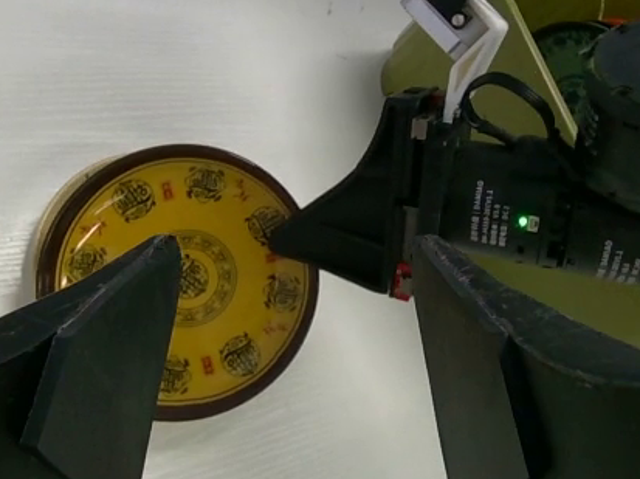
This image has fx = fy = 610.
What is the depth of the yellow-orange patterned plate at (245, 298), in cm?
34.4
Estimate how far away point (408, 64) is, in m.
0.533
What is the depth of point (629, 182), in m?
0.226
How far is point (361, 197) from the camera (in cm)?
30.5
